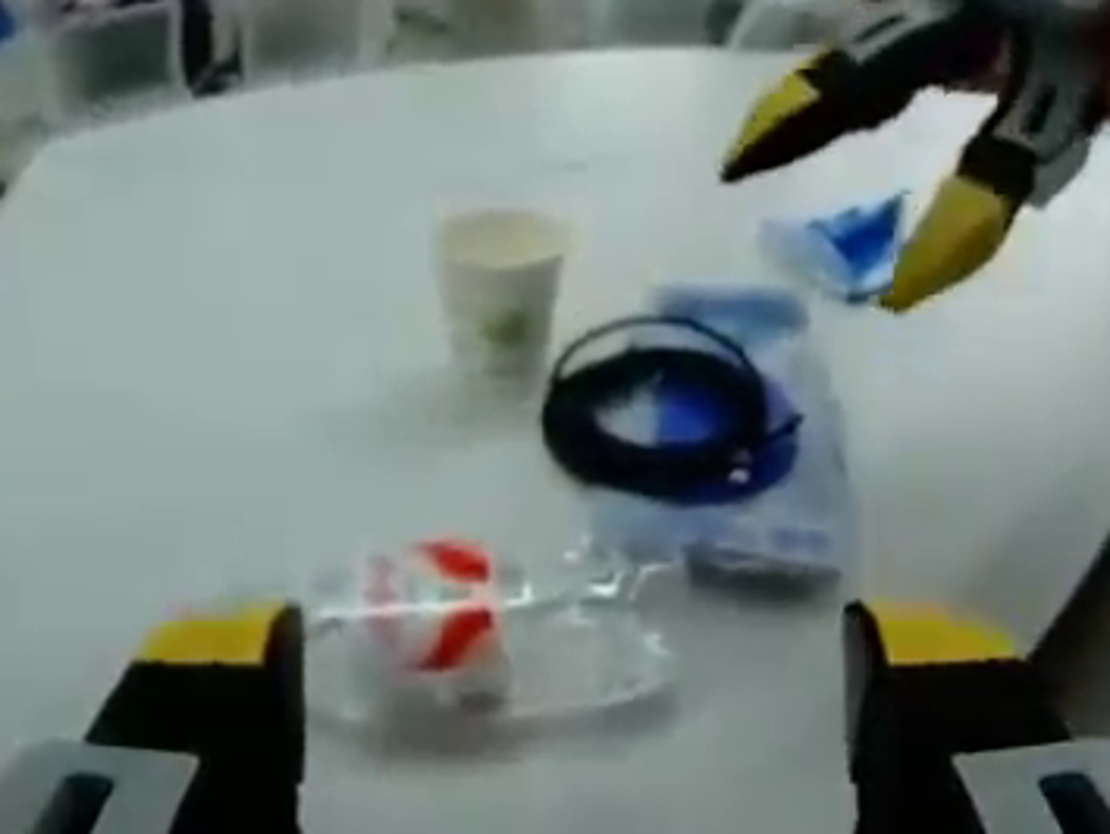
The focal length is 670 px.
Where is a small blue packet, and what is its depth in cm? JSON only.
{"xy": [851, 242], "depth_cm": 49.9}
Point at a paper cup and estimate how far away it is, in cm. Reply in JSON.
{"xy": [500, 283], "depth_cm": 32.0}
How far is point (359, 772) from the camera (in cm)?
18.1
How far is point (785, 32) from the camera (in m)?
1.57
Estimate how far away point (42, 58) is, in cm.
159.8
